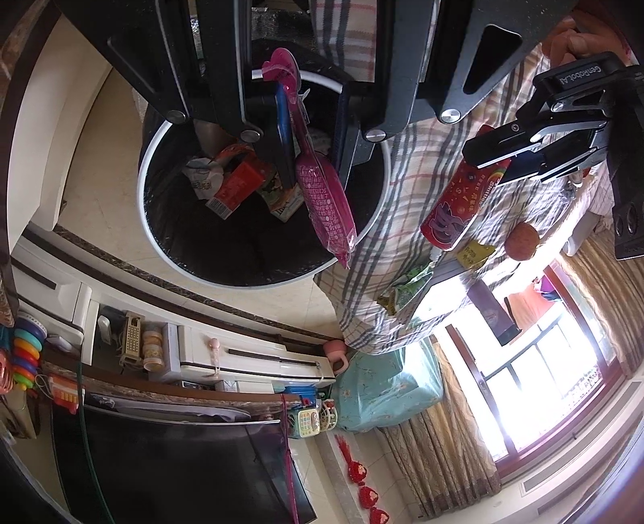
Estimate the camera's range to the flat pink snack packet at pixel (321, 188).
Depth: 3.8 inches.
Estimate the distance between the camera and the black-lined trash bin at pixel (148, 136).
The black-lined trash bin at pixel (148, 136) sits about 4.7 inches away.
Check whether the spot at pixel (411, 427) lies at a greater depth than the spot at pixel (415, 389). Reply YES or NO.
YES.
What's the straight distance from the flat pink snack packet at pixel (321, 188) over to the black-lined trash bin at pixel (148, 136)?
Estimated: 4.8 inches.
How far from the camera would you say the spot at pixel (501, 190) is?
Estimated at 12.3 inches.
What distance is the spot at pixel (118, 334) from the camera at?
29.7 inches, roughly.
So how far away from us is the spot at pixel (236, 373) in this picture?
The spot at pixel (236, 373) sits about 38.8 inches away.
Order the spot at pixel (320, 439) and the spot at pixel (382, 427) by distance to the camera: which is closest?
That's the spot at pixel (320, 439).
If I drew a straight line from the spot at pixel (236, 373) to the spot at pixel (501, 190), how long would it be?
That's roughly 45.7 inches.
